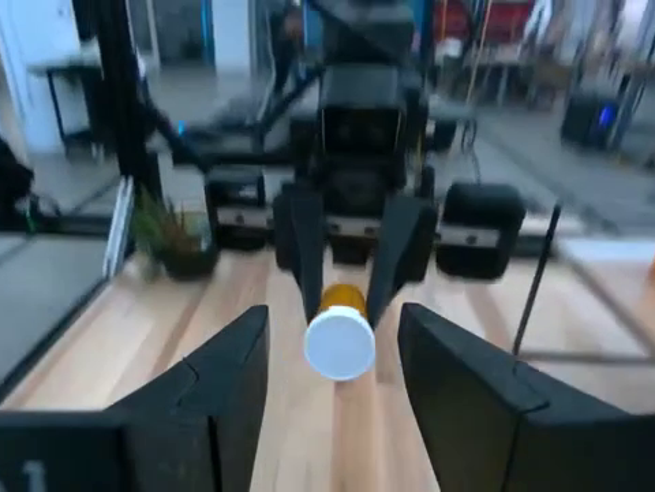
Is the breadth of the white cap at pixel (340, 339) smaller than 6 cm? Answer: yes
